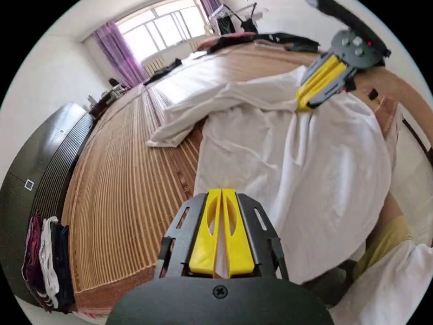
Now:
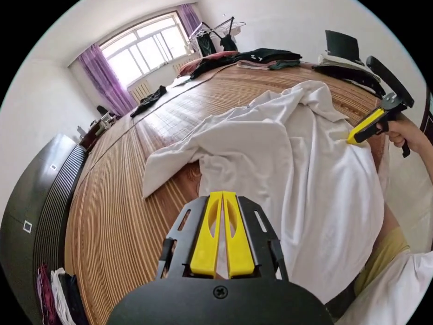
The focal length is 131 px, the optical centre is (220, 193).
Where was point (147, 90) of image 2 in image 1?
[161, 64]
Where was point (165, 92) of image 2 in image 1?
[180, 64]
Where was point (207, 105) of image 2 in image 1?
[223, 73]
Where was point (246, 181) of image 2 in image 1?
[252, 122]
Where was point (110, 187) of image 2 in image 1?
[116, 139]
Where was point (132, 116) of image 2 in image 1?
[144, 84]
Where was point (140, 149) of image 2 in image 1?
[151, 106]
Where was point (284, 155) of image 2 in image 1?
[291, 107]
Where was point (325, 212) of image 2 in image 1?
[331, 155]
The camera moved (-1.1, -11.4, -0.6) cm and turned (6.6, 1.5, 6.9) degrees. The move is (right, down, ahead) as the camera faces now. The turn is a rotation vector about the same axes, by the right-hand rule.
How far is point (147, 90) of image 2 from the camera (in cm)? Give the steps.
Match in image 1: (161, 64)
Lens distortion: too large to triangulate
Estimated depth ~ 283.7 cm
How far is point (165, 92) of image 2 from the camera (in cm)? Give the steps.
Match in image 1: (180, 64)
Lens distortion: too large to triangulate
Estimated depth ~ 114.3 cm
